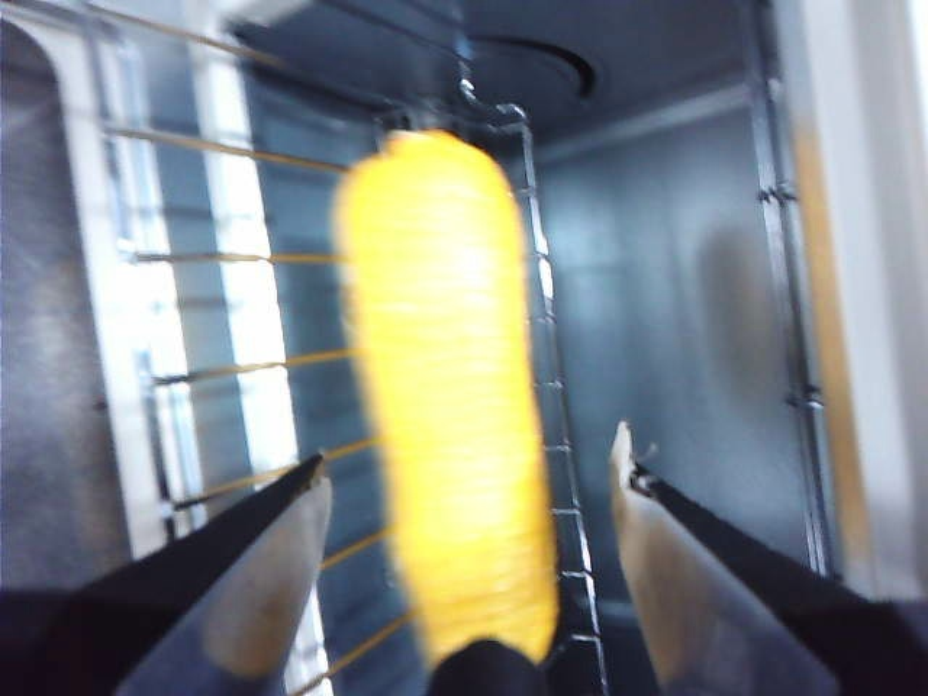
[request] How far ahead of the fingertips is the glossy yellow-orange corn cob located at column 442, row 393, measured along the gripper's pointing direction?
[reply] Something like 13 mm.
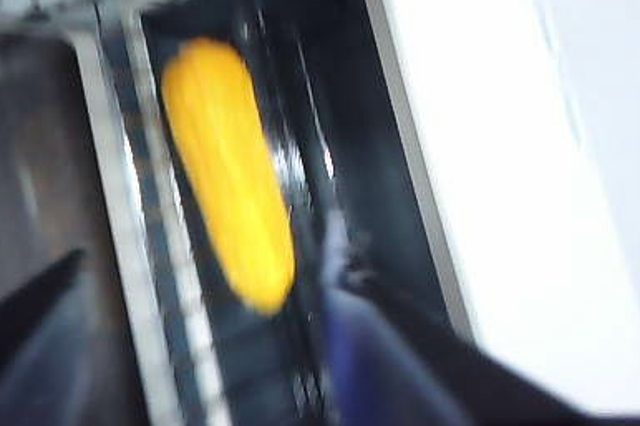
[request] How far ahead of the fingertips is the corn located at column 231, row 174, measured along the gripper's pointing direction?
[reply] Something like 208 mm.
